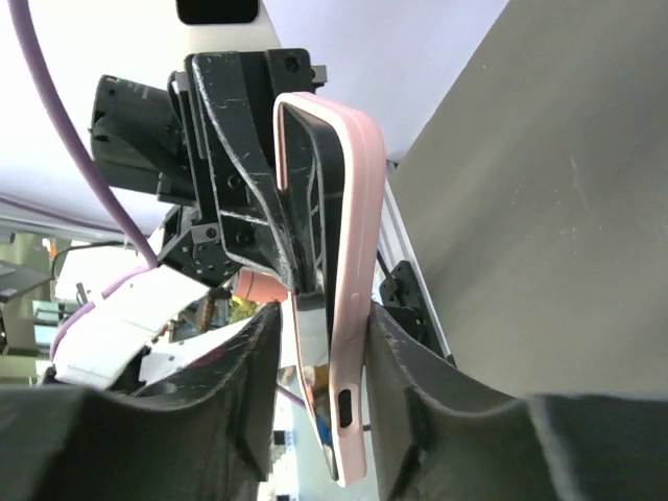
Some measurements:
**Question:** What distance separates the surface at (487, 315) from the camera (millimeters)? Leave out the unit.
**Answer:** 418

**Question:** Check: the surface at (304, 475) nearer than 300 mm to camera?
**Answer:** no

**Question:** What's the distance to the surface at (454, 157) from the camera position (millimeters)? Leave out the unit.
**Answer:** 512

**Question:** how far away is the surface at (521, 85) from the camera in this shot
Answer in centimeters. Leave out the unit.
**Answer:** 43.1

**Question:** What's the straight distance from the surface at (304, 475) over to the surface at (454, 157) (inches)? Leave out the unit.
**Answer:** 23.5

